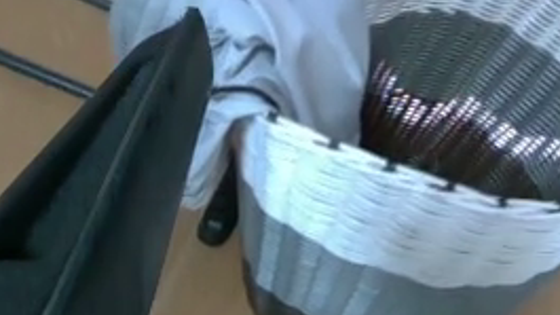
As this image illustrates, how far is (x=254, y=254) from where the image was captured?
698 millimetres

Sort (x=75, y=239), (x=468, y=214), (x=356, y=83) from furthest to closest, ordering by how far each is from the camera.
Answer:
(x=356, y=83), (x=468, y=214), (x=75, y=239)

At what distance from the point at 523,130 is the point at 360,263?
429mm

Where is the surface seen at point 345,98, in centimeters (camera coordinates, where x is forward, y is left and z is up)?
(56.4, -5.6, 4.8)

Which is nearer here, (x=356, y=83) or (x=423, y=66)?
(x=356, y=83)

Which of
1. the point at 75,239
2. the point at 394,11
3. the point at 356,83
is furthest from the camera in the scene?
the point at 394,11

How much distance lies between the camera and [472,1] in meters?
0.79

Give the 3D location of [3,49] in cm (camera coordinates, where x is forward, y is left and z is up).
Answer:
(101.3, 36.7, 15.0)

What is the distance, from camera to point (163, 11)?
506mm

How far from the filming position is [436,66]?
34.44 inches

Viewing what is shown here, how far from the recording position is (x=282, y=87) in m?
0.49

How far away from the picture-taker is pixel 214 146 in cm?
50.2

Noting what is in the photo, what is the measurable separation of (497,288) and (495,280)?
0.02 meters

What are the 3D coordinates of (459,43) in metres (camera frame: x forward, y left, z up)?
(0.846, -0.230, 0.143)

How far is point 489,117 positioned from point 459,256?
0.44m

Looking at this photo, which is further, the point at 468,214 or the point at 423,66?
the point at 423,66

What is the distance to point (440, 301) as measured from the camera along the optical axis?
612mm

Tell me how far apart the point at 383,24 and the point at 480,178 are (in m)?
0.30

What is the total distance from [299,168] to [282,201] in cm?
6.9

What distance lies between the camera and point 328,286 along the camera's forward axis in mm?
644

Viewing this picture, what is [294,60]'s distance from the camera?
1.616ft

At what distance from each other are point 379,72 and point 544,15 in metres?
0.22

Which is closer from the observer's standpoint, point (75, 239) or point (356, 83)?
point (75, 239)
